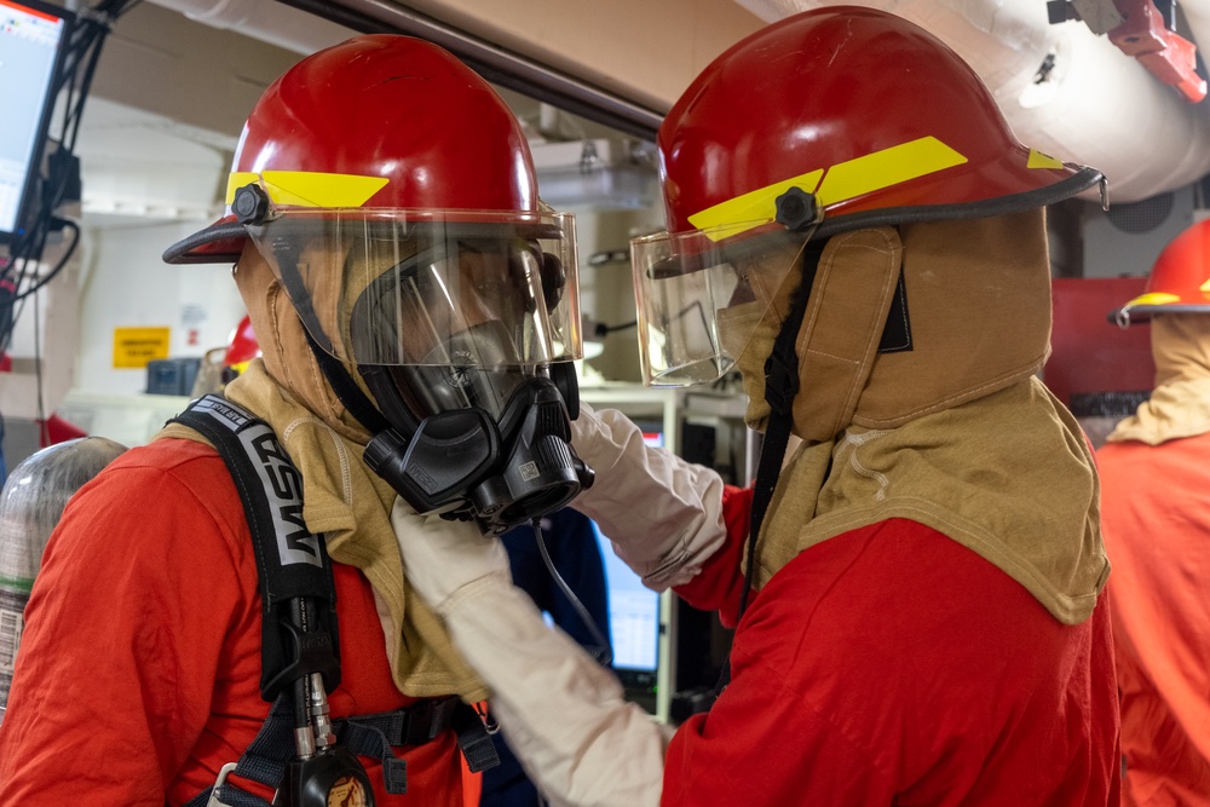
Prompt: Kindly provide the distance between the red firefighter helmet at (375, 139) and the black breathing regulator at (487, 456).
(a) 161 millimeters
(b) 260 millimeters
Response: b

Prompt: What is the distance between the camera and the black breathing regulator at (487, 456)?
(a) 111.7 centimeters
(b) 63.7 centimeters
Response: a

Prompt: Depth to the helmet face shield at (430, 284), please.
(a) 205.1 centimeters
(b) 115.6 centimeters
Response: b

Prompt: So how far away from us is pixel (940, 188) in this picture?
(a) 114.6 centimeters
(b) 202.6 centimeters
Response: a

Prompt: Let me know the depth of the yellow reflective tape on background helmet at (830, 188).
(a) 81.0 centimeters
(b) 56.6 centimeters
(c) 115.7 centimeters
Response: c

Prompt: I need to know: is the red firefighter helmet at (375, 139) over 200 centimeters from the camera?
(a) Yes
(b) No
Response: b

